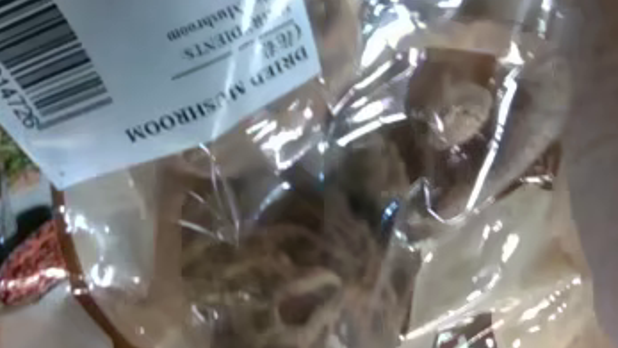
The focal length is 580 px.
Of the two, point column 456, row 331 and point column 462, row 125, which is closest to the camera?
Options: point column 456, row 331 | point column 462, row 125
point column 462, row 125
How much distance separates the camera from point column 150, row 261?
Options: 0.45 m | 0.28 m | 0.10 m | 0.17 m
0.10 m
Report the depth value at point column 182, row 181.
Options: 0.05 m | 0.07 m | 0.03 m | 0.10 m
0.10 m
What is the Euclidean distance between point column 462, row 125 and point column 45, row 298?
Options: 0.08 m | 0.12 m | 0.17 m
0.08 m
